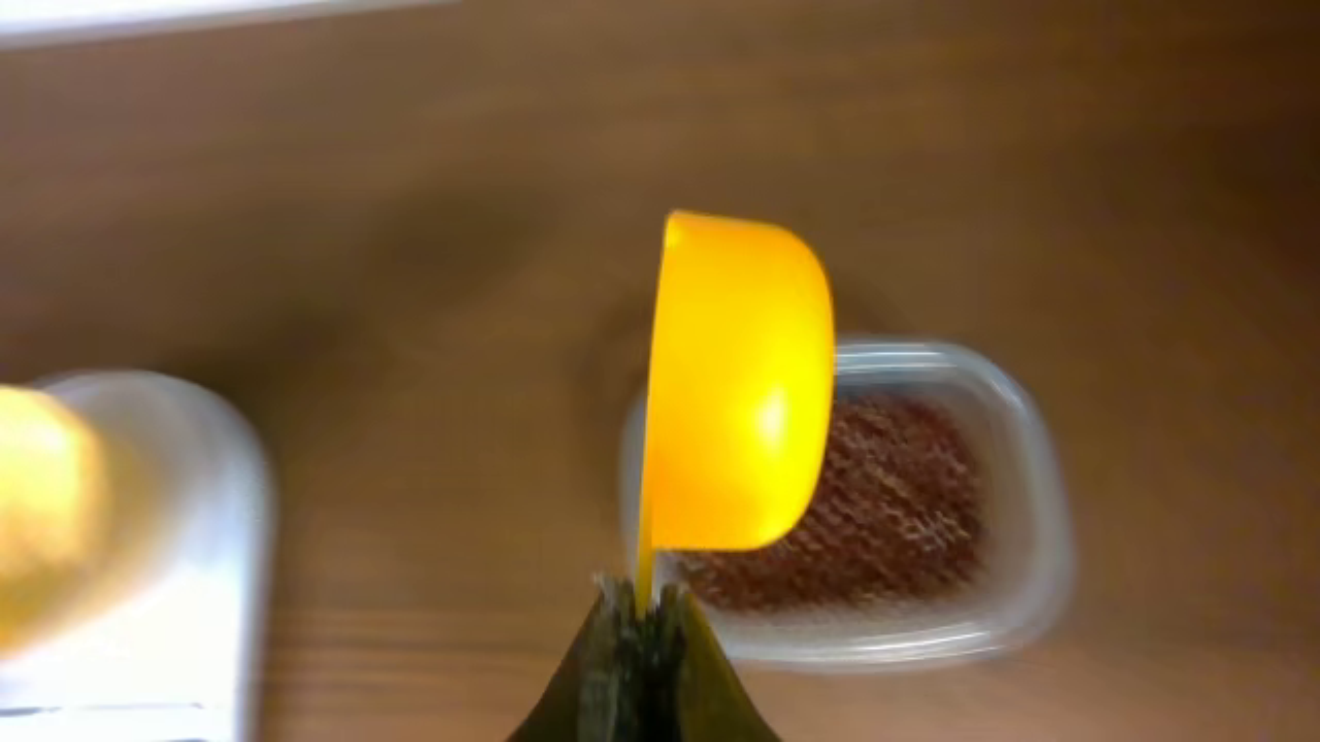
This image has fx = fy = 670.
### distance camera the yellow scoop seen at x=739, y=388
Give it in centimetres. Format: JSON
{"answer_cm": 10.1}

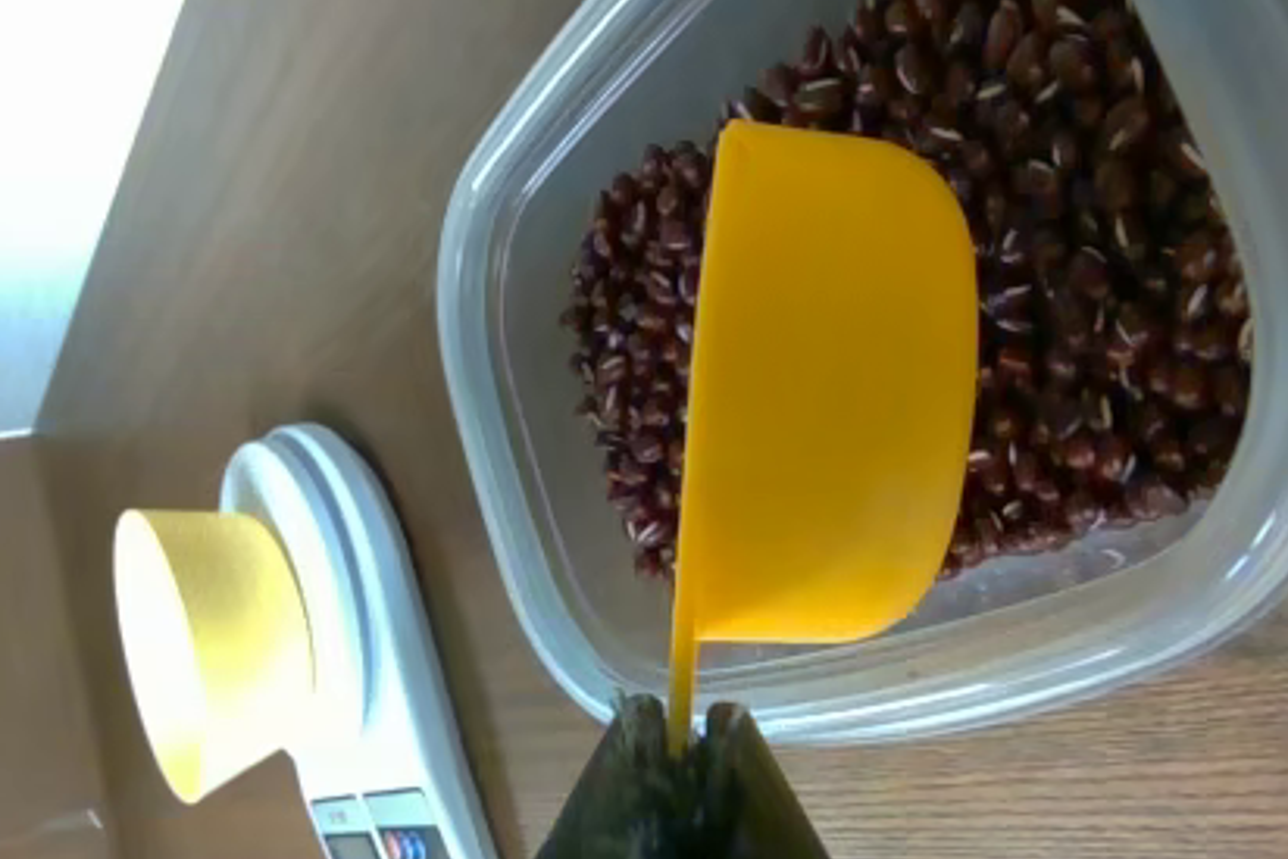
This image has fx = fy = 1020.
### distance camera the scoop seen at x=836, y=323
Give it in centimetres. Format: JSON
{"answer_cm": 10.3}

